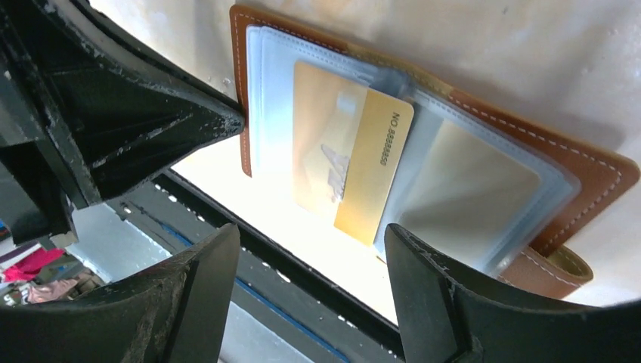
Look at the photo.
Question: If arms enter from the left and right edges of the photo and the nearer arm always does the grasp, should the right arm take the card holder located at (548,271)?
A) no
B) yes
Answer: B)

Question: If the image were rotated 180 degrees, which side would the card holder located at (548,271) be on, right or left?
A) right
B) left
Answer: B)

Question: Suppose a camera move to centre the wallet located at (506,170) is too small. Which side of centre will the wallet located at (506,170) still be on, right or left?
A) left
B) right
Answer: B)

